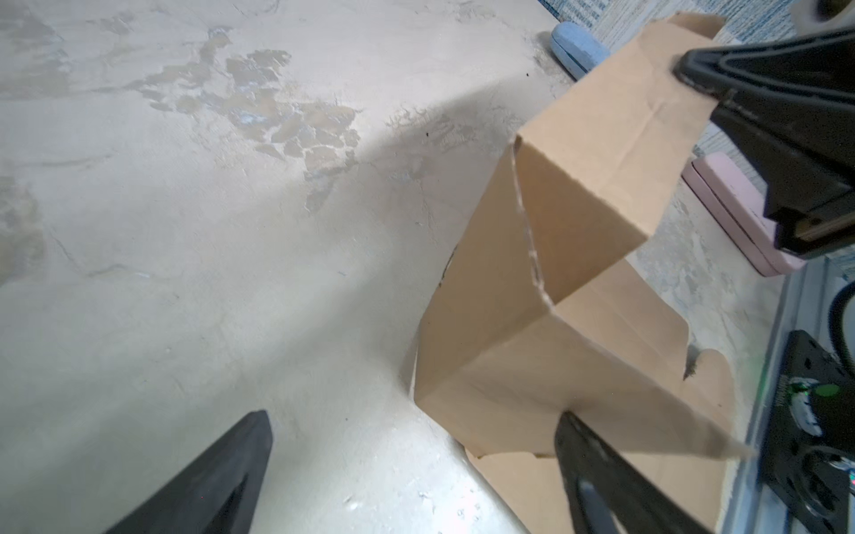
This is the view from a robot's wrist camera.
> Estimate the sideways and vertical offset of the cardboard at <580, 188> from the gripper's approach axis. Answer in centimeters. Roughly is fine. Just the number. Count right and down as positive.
(5, -6)
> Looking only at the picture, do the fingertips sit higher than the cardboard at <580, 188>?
no
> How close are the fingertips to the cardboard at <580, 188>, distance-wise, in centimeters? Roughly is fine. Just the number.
9
